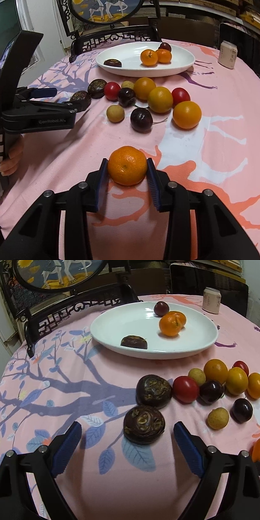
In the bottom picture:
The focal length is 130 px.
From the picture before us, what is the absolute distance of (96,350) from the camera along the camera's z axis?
221mm

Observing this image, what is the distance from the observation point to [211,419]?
4.57 inches

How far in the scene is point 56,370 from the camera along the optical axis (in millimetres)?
212

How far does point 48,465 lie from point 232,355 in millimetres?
301

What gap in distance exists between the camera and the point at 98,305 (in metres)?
0.38

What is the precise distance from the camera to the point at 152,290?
0.86 meters

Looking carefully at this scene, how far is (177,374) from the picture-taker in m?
0.17

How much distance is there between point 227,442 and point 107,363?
0.651ft

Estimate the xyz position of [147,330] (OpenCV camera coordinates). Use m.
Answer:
(0.037, -0.122, 0.247)

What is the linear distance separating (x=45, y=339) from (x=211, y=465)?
44.6 centimetres

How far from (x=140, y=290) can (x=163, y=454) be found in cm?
116.5

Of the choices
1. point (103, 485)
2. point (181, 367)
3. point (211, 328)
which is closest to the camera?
point (103, 485)

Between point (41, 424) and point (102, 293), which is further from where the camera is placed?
point (102, 293)

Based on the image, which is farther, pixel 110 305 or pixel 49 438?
pixel 110 305

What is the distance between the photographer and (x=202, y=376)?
142mm

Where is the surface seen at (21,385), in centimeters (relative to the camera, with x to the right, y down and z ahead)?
(-23.4, -0.9, 20.9)

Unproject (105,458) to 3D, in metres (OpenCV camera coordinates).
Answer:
(-0.024, 0.069, 0.116)

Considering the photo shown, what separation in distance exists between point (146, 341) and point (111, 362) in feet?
0.20

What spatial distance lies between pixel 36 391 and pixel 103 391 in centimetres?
13.2

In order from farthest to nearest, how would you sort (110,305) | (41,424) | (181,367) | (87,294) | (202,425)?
(110,305), (87,294), (181,367), (41,424), (202,425)

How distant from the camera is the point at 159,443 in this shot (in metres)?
0.12

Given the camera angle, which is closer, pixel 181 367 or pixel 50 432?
pixel 50 432

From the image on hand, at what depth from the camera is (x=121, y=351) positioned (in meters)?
0.17
